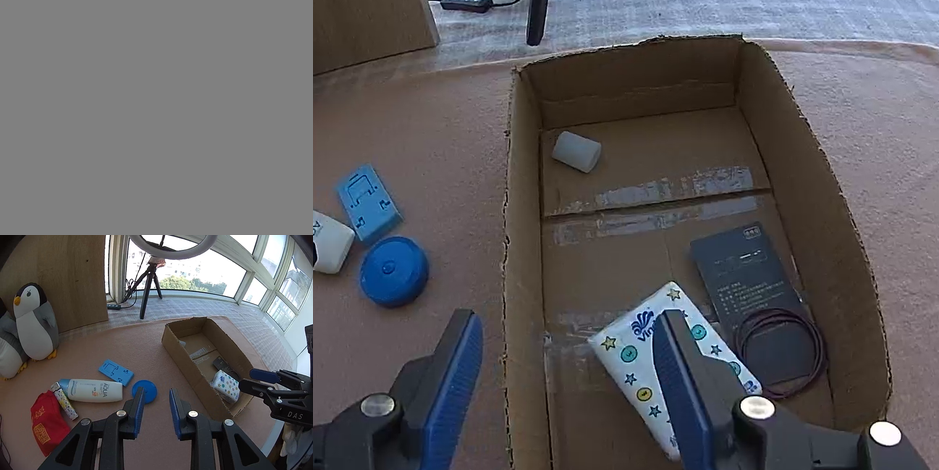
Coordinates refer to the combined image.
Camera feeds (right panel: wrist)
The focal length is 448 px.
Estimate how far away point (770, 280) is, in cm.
23.7
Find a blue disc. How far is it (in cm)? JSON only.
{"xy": [394, 271], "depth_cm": 27.9}
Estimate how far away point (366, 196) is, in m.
0.330
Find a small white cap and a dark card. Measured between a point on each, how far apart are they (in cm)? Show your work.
Small white cap: pixel (576, 150), depth ≈ 30.5 cm
Dark card: pixel (745, 268), depth ≈ 24.5 cm
Offset across the image ≈ 12.3 cm
Depth offset = 30.5 - 24.5 = 6.0 cm
Straight-line distance = sqrt(offset across the image^2 + depth offset^2) = sqrt(12.3^2 + 6.0^2) = 13.7 cm
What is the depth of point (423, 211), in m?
0.319
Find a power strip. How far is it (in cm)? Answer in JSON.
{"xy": [466, 1], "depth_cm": 46.8}
